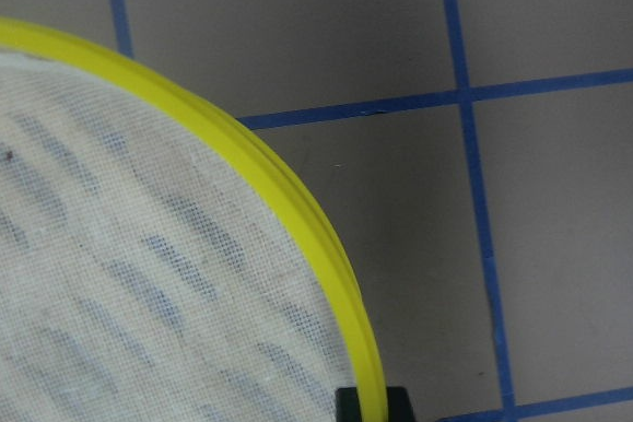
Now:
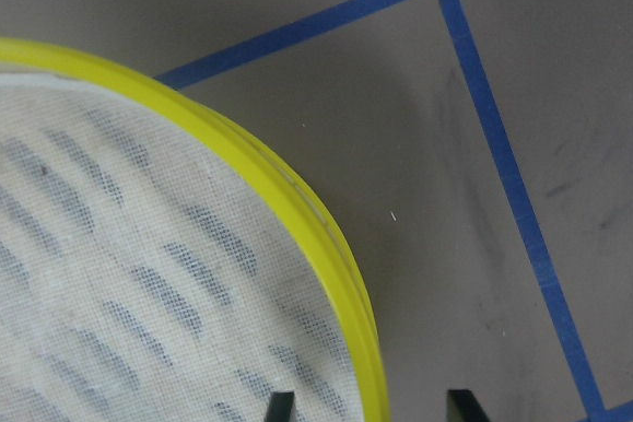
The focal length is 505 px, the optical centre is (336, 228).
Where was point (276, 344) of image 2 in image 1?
moved
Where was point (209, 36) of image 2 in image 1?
out of view
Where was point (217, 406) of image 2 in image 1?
moved
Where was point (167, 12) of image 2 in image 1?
out of view
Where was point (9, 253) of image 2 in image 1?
out of view
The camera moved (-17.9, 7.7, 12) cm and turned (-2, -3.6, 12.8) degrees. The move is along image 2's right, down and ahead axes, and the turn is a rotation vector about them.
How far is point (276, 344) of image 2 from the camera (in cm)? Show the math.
Same point in image 1: it moved, so can't triangulate
Estimated depth: about 16.6 cm
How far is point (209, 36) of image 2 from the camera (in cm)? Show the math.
Same point in image 1: out of view, so can't triangulate
Estimated depth: about 24.7 cm
